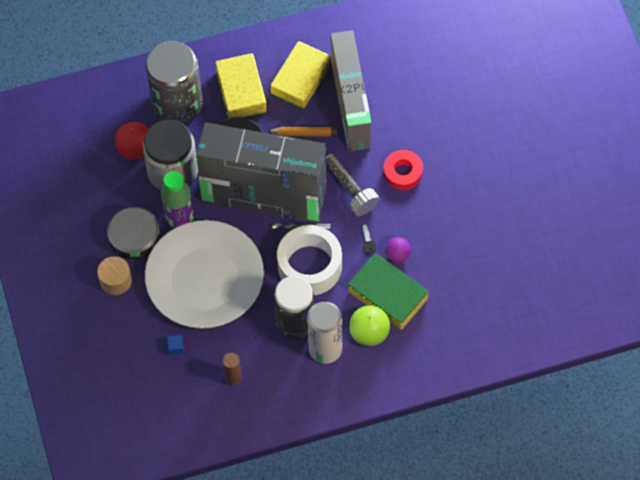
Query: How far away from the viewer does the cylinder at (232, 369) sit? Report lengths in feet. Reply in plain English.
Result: The range from the camera to the cylinder at (232, 369) is 11.0 ft.
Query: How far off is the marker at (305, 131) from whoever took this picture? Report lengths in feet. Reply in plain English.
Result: Measured from the camera, the marker at (305, 131) is 11.8 ft away.
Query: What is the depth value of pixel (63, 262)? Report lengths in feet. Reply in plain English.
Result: The camera is separated from pixel (63, 262) by 11.6 ft.
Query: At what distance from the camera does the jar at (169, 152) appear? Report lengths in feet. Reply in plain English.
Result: The jar at (169, 152) lies at roughly 11.4 ft from the camera.
